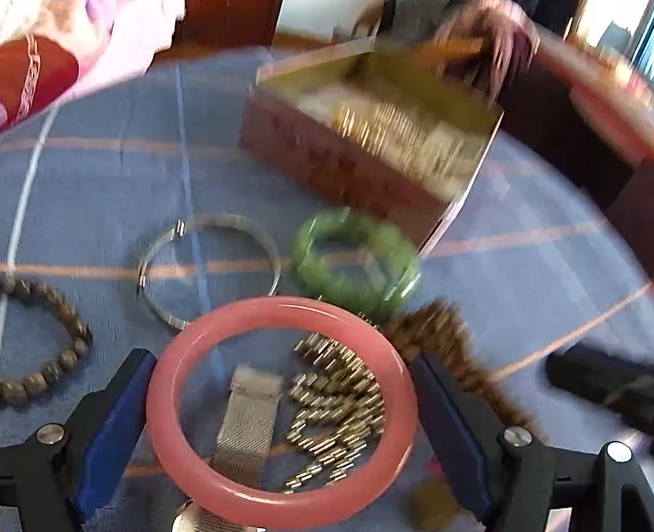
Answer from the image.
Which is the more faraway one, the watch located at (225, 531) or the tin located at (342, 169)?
the tin
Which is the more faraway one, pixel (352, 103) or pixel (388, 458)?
pixel (352, 103)
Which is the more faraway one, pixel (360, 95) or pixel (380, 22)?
pixel (380, 22)
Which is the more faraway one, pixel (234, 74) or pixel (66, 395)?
pixel (234, 74)
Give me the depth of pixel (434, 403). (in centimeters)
9.7 cm
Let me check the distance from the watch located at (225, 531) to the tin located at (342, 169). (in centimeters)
18.7 cm
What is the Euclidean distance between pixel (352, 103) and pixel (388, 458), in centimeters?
30.3 cm
